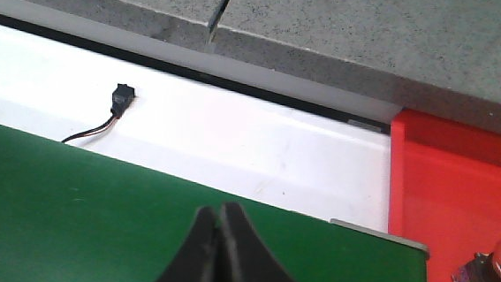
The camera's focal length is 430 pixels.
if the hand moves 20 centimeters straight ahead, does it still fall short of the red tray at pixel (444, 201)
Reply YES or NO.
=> YES
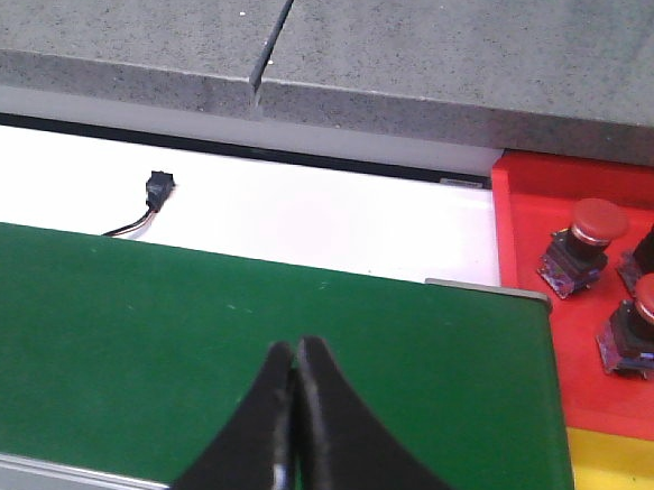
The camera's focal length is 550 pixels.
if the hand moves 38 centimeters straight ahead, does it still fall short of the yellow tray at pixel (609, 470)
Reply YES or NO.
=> NO
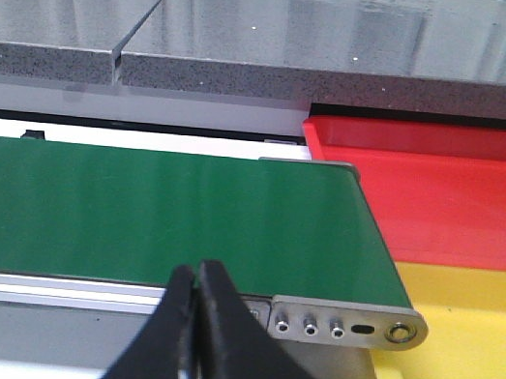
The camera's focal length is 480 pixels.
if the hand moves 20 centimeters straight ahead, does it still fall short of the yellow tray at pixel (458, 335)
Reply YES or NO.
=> NO
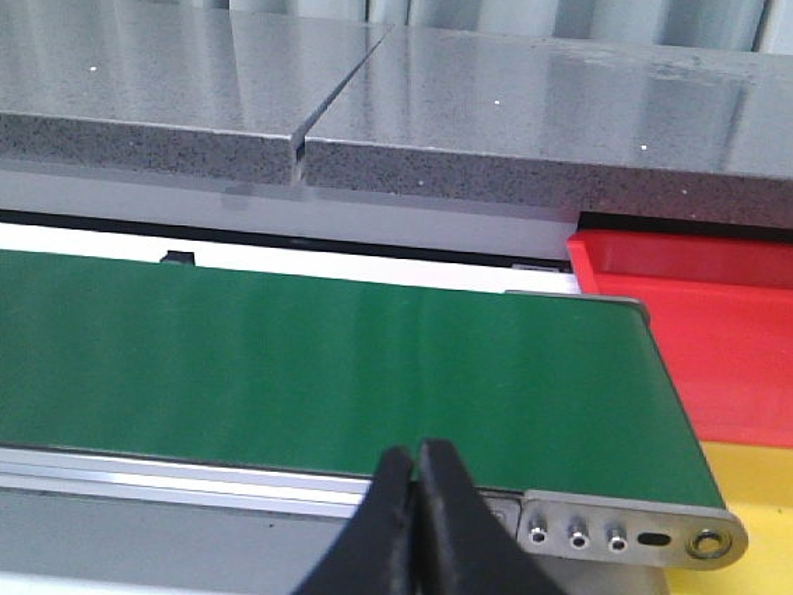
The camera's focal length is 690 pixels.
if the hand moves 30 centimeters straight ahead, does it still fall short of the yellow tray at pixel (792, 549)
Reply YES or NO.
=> NO
